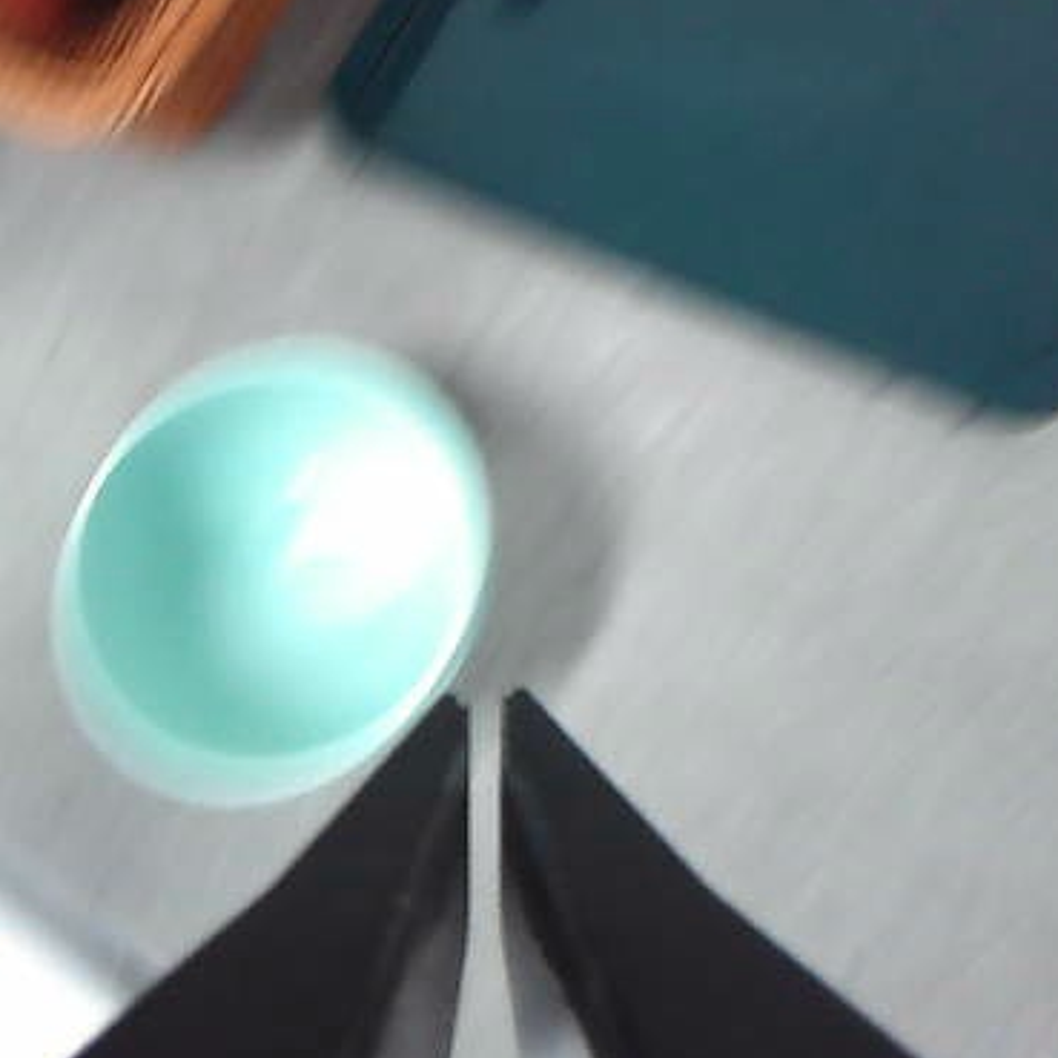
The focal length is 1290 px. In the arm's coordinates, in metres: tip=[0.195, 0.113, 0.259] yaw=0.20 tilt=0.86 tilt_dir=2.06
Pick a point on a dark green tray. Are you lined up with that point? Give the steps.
Dark green tray: at (904, 127)
Where the gripper would land, going straight down: (770, 933)
Offset right in the image ≈ 0.062 m
Offset up in the image ≈ 0.226 m
Image right, in the arm's axes = (cos(yaw), sin(yaw)) = (cos(0.20), sin(0.20)) = (0.980, 0.199)
Image up, in the arm's axes = (-sin(yaw), cos(yaw)) = (-0.199, 0.980)
Move = offset right × image right + offset up × image up = 0.062 × (0.980, 0.199) + 0.226 × (-0.199, 0.980) = (0.016, 0.234) m
New position = tip + move = (0.195, 0.113) + (0.016, 0.234) = (0.211, 0.347) m
Length of the move = √(0.016² + 0.234²) = 0.235 m
Lined up (within 0.02 m)? 0.235 ≥ 0.02, so no
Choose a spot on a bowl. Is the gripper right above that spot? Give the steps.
Bowl: at (279, 537)
Where the gripper would land, going straight down: (770, 933)
Offset right in the image ≈ -0.139 m
Offset up in the image ≈ 0.116 m
Image right, in the arm's axes = (cos(yaw), sin(yaw)) = (cos(0.20), sin(0.20)) = (0.980, 0.199)
Image up, in the arm's axes = (-sin(yaw), cos(yaw)) = (-0.199, 0.980)
Move = offset right × image right + offset up × image up = -0.139 × (0.980, 0.199) + 0.116 × (-0.199, 0.980) = (-0.159, 0.086) m
New position = tip + move = (0.195, 0.113) + (-0.159, 0.086) = (0.036, 0.199) m
Length of the move = √((-0.159)² + 0.086²) = 0.181 m
Lined up (within 0.02 m)? 0.181 ≥ 0.02, so no
